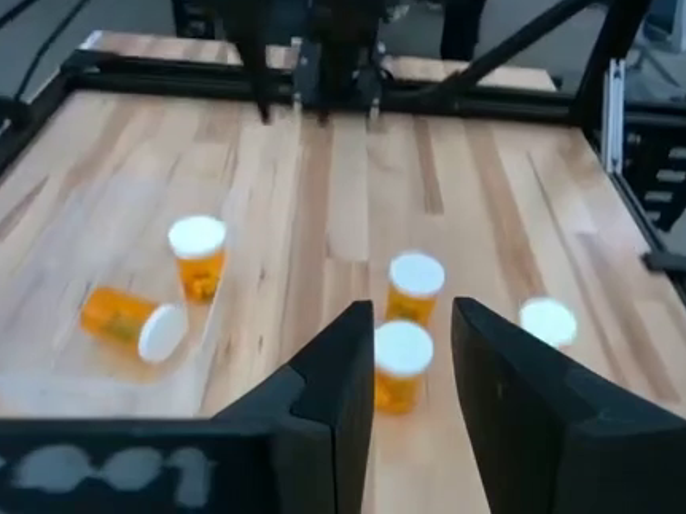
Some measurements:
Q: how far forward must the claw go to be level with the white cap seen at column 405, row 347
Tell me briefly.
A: 222 millimeters forward.
